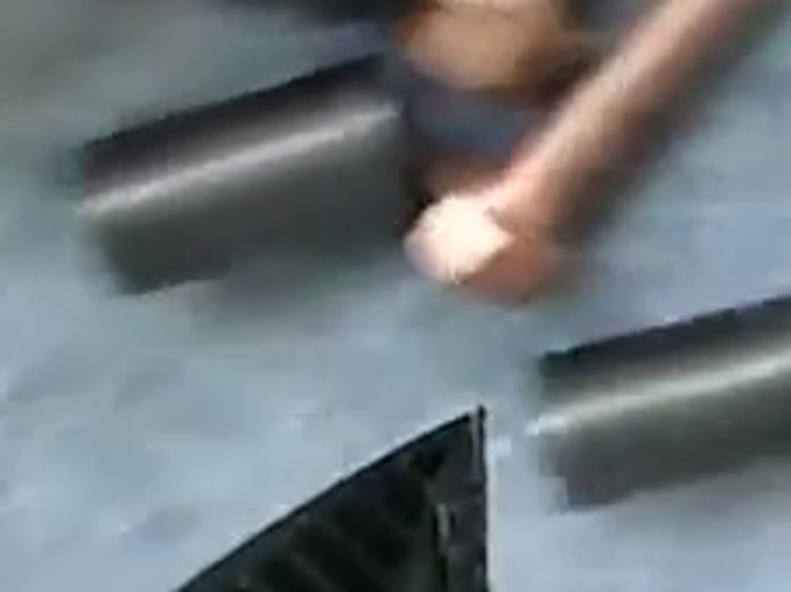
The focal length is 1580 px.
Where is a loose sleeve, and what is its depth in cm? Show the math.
Position in the image: (673, 394)
Edge pixels: (699, 315), (736, 468)
Size in the image = √((736 - 699)² + (468 - 315)²) = 157 px
True size ≈ 1.8 cm
Distance = focal length × true size / size in the image = 1580 × 1.8 / 157 = 18.1 cm
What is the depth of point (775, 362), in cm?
17.0
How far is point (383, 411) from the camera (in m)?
0.19
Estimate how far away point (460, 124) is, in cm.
17.0
